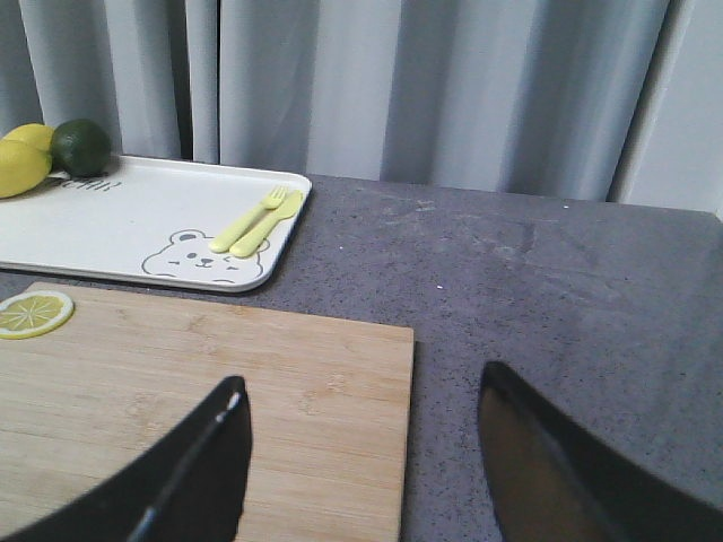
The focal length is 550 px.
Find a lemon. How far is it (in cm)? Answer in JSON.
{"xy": [26, 164], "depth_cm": 62.2}
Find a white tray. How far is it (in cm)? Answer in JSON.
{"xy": [141, 223], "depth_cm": 60.7}
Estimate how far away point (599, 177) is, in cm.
73.1
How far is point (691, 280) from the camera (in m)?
0.575
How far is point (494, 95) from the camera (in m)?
0.699
